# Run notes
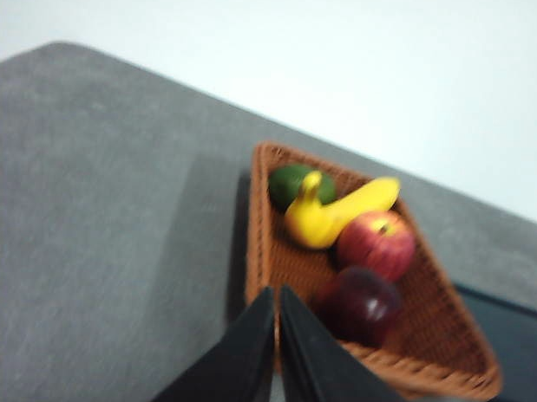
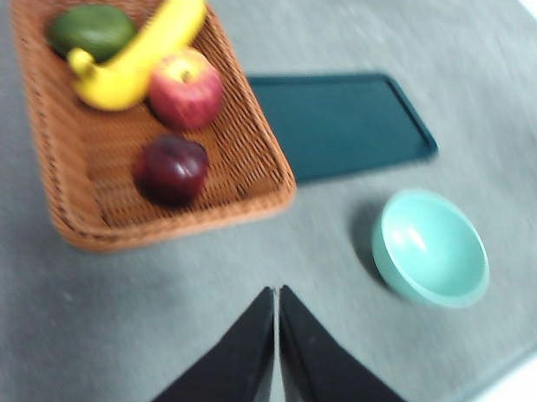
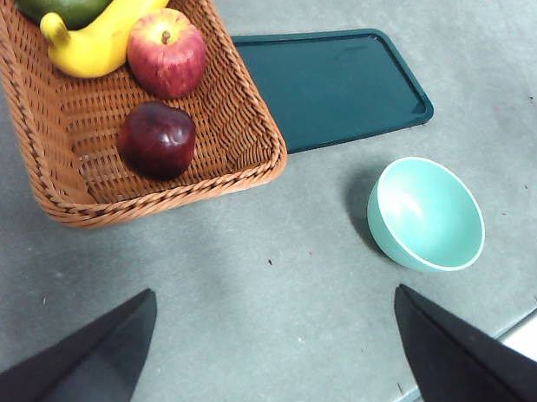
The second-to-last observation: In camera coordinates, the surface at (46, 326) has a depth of 29.6 centimetres.
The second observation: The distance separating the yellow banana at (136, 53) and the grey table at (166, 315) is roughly 24.8 centimetres.
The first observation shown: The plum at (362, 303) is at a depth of 28.4 centimetres.
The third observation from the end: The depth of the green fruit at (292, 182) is 42.2 centimetres.
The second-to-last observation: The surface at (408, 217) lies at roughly 44.3 centimetres from the camera.
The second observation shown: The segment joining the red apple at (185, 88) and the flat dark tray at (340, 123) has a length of 22.6 centimetres.
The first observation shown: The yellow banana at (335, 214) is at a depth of 39.7 centimetres.
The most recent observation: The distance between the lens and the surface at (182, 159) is 33.2 centimetres.
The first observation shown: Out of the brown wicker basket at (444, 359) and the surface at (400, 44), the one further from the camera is the surface at (400, 44).
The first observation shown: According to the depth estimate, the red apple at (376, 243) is 35.2 centimetres from the camera.
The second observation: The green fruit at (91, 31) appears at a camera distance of 37.6 centimetres.
